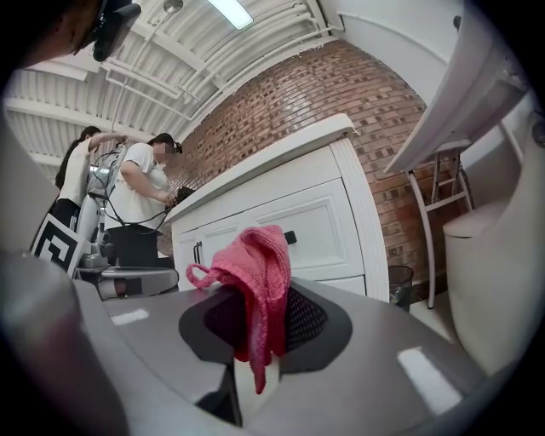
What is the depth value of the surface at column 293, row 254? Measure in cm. 31.6 centimetres
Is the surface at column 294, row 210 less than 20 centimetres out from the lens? No
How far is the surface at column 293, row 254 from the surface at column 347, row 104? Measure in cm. 104.4 centimetres
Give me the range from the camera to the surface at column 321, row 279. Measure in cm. 27.3 centimetres
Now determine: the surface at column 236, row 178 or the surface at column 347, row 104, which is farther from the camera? The surface at column 347, row 104
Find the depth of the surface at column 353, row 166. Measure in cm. 25.3 centimetres
